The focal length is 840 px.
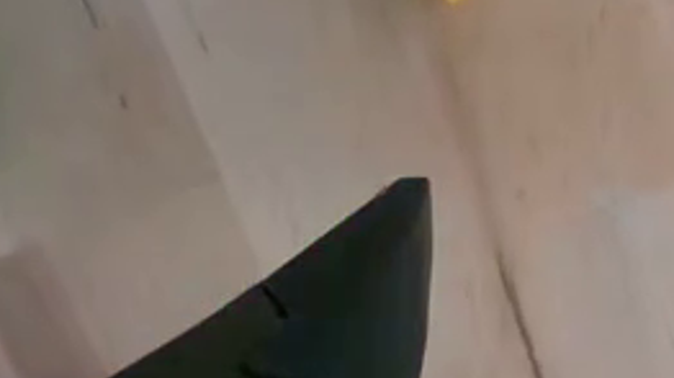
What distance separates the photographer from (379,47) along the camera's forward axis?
0.145 metres

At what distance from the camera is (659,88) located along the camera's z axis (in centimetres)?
14.9

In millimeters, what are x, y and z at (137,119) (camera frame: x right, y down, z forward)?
(-32, -12, 148)

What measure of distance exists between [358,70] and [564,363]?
2.79 inches

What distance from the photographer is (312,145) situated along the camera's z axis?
150 mm

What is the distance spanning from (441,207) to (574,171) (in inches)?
1.02

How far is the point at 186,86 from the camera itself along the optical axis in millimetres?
147

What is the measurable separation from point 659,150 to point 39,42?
0.110 meters

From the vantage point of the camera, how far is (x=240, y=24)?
0.472 feet

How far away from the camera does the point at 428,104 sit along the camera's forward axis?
14.9 cm

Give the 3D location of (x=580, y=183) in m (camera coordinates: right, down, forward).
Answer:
(0.046, -0.001, 0.154)

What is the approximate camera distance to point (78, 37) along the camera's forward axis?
0.144 metres

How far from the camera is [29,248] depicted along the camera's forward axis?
0.155 meters

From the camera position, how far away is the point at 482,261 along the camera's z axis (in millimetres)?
158

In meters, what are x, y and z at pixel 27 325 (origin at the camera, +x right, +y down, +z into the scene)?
(-0.051, 0.022, 0.159)
